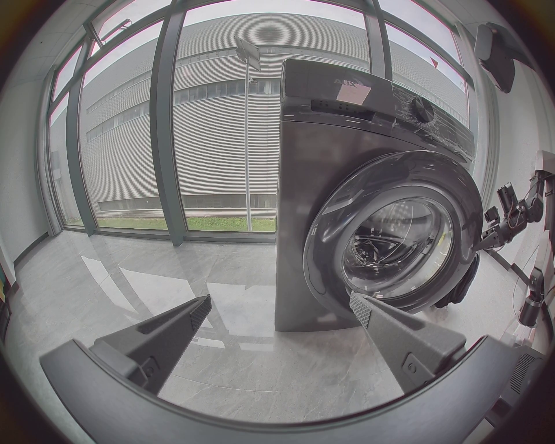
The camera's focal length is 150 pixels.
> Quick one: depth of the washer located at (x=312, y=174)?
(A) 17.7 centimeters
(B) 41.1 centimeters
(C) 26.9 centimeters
(C)
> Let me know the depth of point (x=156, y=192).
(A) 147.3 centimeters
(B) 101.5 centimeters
(B)
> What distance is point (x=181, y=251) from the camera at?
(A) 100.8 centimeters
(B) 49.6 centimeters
(A)
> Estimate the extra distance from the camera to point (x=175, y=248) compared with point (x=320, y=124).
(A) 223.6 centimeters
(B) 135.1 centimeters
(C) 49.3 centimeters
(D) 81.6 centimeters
(D)
